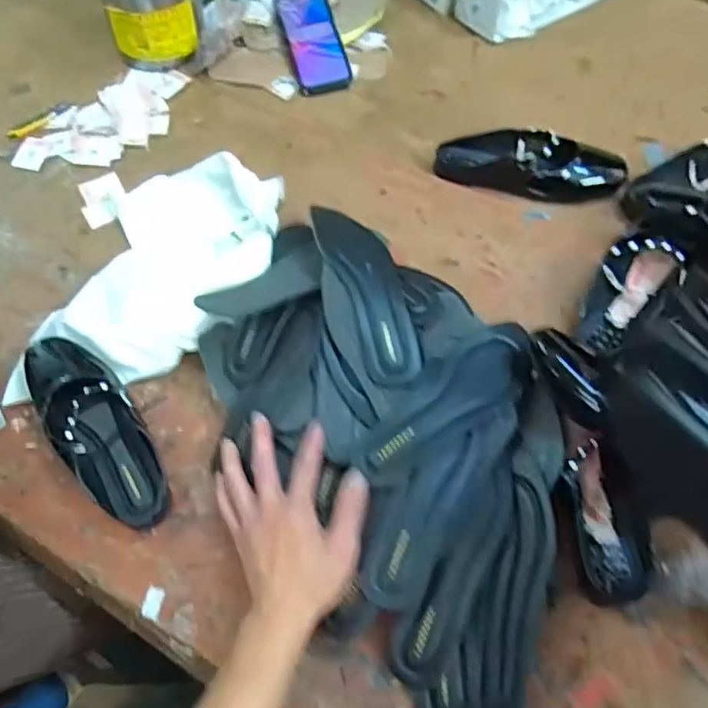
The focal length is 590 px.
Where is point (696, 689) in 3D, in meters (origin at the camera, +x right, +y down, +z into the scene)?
(0.275, 0.273, 0.470)

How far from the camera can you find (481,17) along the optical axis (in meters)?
0.931

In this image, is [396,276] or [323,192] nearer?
[396,276]

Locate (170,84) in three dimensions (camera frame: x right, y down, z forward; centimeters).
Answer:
(-26.3, -37.5, 85.8)

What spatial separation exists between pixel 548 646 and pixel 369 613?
16.0 centimetres

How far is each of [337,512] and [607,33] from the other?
850 millimetres

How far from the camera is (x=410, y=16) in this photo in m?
0.960

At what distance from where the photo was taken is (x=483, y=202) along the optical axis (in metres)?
0.764

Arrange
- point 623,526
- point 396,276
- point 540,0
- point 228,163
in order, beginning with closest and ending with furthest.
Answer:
point 623,526
point 396,276
point 228,163
point 540,0

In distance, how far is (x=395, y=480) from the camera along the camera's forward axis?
49.9 cm

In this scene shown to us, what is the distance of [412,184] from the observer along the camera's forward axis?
0.774 meters

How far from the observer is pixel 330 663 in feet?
1.551

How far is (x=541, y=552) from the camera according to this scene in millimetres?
492

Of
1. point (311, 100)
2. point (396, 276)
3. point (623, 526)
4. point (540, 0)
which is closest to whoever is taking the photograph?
point (623, 526)

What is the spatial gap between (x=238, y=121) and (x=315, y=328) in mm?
376

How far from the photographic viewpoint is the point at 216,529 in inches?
20.87

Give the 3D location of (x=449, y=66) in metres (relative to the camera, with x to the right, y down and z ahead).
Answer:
(0.135, -0.412, 0.911)

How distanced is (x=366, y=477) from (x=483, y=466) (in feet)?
0.340

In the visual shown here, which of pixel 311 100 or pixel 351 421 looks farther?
pixel 311 100

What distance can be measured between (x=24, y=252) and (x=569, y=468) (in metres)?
0.655

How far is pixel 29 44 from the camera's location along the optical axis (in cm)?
89.5

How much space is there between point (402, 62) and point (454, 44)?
8.7cm

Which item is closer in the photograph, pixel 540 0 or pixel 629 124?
pixel 629 124
